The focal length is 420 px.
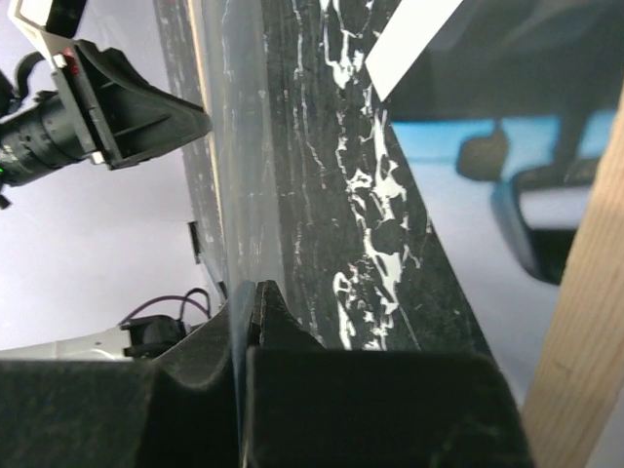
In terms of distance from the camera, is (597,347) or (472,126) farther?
(472,126)

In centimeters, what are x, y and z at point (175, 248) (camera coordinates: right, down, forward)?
(-27.3, 2.8, 81.9)

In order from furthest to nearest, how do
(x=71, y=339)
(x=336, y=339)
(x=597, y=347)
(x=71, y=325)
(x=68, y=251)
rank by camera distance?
(x=71, y=325) → (x=68, y=251) → (x=71, y=339) → (x=336, y=339) → (x=597, y=347)

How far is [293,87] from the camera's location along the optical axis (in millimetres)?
222

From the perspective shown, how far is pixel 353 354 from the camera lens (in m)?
0.034

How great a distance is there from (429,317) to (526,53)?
94 millimetres

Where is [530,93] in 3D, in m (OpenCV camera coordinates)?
(0.049, -0.032, 0.100)

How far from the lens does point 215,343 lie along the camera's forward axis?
0.277 feet

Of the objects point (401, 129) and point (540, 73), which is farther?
point (401, 129)

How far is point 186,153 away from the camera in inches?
25.79

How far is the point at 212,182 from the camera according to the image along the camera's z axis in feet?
1.661

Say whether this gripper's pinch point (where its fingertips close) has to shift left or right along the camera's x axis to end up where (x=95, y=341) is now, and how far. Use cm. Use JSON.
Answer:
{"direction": "left", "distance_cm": 24.8}

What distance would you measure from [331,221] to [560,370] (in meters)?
0.139

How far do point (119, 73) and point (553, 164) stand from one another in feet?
1.072

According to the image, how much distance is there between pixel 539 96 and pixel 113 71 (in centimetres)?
31.6

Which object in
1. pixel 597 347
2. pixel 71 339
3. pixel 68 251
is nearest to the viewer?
pixel 597 347

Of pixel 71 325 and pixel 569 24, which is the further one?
pixel 71 325

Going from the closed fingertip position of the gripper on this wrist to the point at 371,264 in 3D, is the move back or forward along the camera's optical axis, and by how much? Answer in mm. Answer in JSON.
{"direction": "forward", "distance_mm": 41}

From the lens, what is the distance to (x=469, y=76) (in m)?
0.114

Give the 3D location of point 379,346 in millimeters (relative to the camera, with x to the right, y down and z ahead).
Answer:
(31, 53, 202)

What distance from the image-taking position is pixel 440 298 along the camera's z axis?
15.0 cm

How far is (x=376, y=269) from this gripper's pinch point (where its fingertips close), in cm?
6.2

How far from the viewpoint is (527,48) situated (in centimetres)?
9.8

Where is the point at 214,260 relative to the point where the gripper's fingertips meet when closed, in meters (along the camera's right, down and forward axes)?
(-0.132, 0.023, 0.501)

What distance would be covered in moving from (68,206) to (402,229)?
70.4cm

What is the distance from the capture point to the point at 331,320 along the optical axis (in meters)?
0.250

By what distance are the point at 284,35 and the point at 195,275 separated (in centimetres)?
71.6
